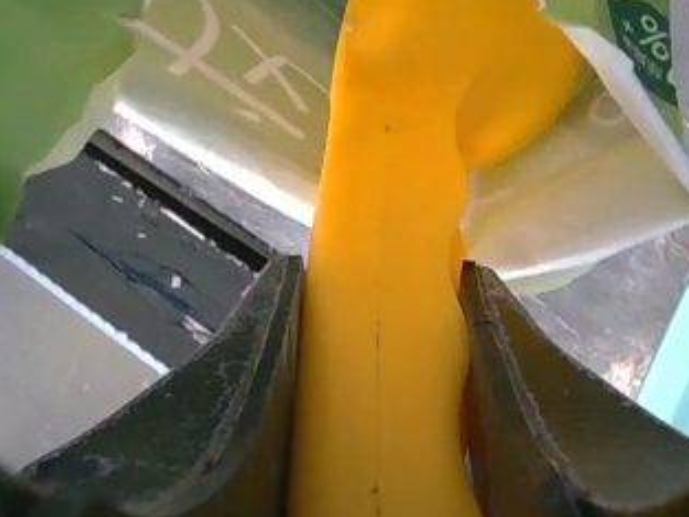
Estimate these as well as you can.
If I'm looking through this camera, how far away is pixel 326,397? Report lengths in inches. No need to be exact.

4 inches.

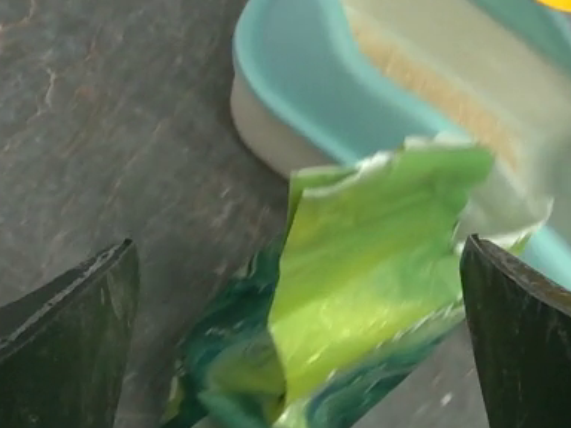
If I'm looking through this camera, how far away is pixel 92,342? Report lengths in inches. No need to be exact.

5 inches.

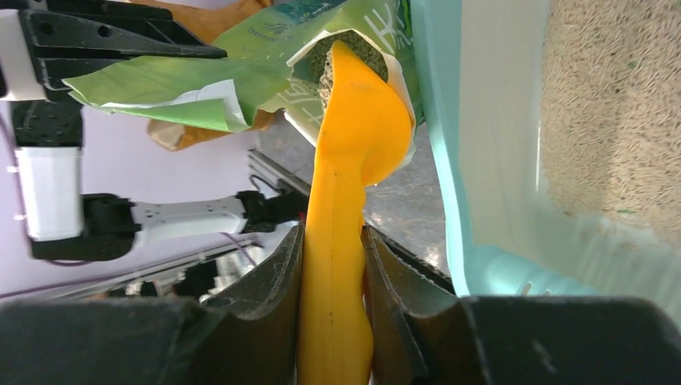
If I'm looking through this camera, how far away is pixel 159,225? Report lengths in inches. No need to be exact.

23 inches.

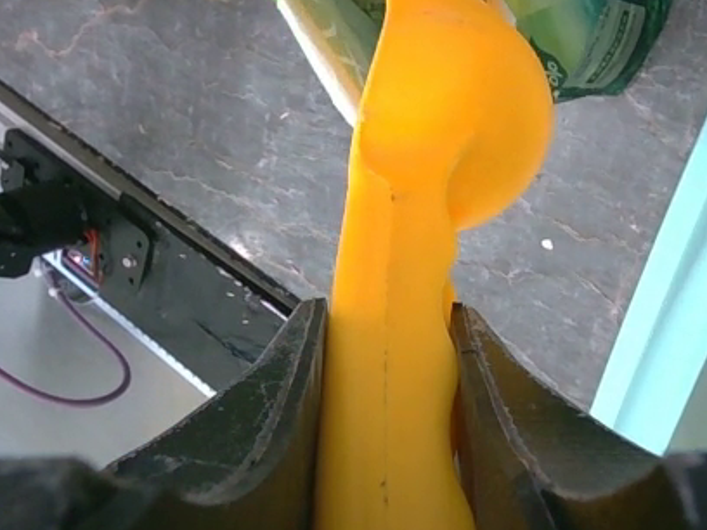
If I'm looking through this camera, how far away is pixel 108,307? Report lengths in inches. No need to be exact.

29 inches.

